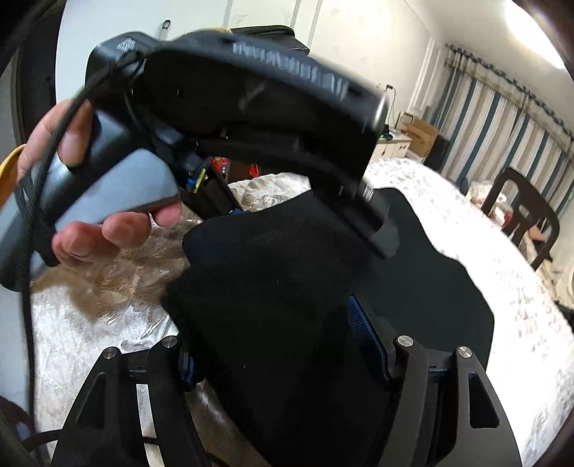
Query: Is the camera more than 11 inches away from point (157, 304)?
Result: no
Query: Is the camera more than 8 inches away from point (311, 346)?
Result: no
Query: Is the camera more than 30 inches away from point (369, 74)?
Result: yes
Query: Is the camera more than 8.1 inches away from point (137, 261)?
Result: no
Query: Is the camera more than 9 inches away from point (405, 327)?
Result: no
